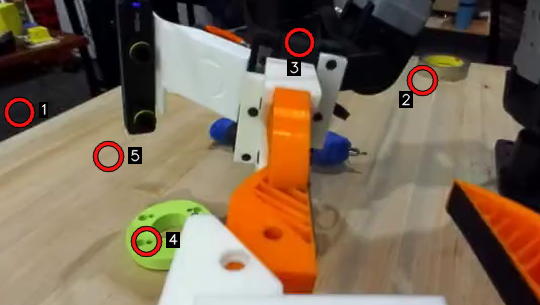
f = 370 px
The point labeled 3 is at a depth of 247 mm.
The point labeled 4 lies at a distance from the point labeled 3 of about 244 mm.
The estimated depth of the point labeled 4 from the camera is 364 mm.
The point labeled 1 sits 2653 mm from the camera.
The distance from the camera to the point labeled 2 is 767 mm.
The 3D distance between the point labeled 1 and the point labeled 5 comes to 2623 mm.
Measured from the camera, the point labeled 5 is 540 mm away.
